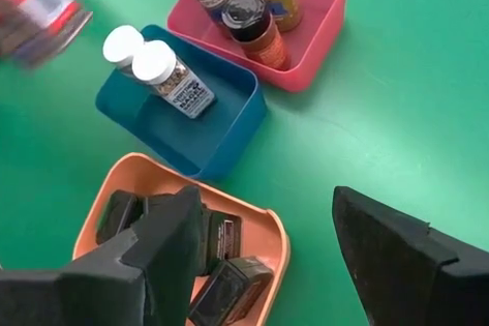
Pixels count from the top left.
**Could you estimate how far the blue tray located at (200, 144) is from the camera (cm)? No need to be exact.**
41 cm

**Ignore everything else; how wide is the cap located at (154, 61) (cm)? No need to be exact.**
4 cm

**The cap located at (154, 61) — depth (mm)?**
339 mm

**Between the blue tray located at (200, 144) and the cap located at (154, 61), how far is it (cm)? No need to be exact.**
12 cm

